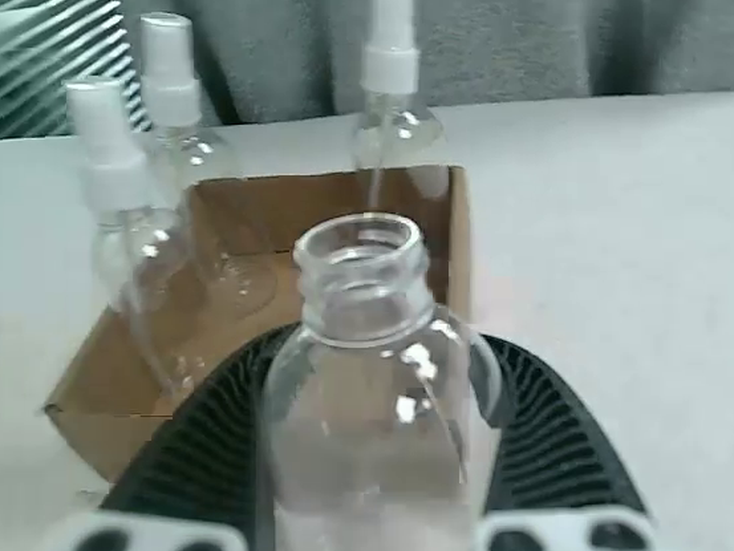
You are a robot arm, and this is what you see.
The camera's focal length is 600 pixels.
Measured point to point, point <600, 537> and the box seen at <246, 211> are 30.2 cm apart.
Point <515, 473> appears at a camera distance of 9.0 cm.
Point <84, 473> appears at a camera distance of 30.3 cm.
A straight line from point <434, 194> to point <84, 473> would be 22.4 cm long.
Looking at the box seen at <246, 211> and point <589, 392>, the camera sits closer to point <589, 392>.
